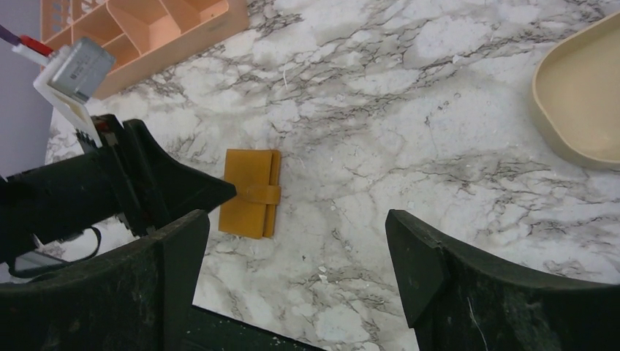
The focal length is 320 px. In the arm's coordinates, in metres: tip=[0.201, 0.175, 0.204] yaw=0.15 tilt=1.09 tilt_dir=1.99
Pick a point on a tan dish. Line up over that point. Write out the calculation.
Tan dish: at (577, 95)
Going straight down, the gripper lands at: (390, 221)
Error right in the image ≈ 0.161 m
Error up in the image ≈ 0.101 m
Image right, in the arm's axes = (cos(yaw), sin(yaw)) = (cos(0.15), sin(0.15)) = (0.989, 0.149)
Image up, in the arm's axes = (-sin(yaw), cos(yaw)) = (-0.149, 0.989)
Move = error right · image right + error up · image up = 0.161 · (0.989, 0.149) + 0.101 · (-0.149, 0.989) = (0.144, 0.124) m
Goal = tip + move = (0.201, 0.175) + (0.144, 0.124) = (0.345, 0.299) m
Length of the move = √(0.144² + 0.124²) = 0.190 m
Lined up before moving (within 0.02 m)? 0.190 ≥ 0.02, so no
